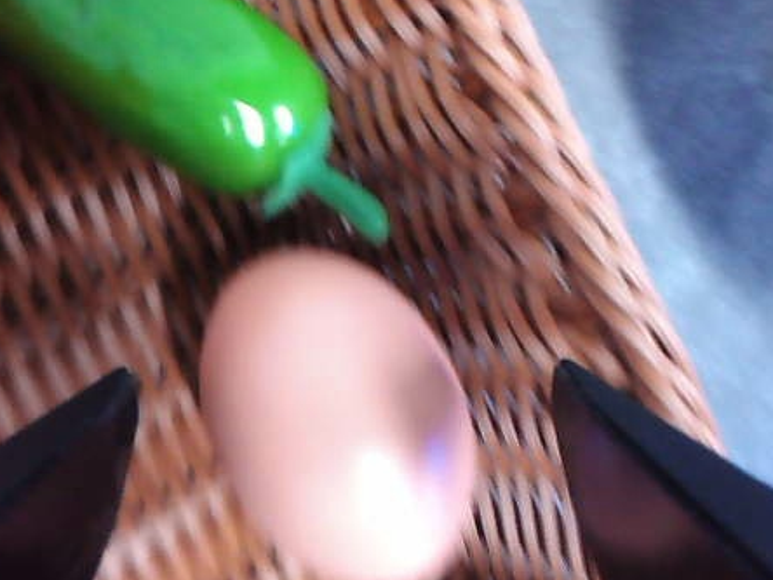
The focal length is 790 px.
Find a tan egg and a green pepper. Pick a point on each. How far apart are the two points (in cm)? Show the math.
Tan egg: pixel (331, 399), depth: about 13.0 cm
Green pepper: pixel (178, 65), depth: about 12.7 cm
Difference in the image plane: about 6.0 cm
Depth difference = 13.0 - 12.7 = 0.3 cm
Straight-line distance = sqrt(difference in the image plane^2 + depth difference^2) = sqrt(6.0^2 + 0.3^2) = 6.0 cm
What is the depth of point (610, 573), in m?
0.106
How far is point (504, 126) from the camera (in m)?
0.133
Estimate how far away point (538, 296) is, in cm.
14.1
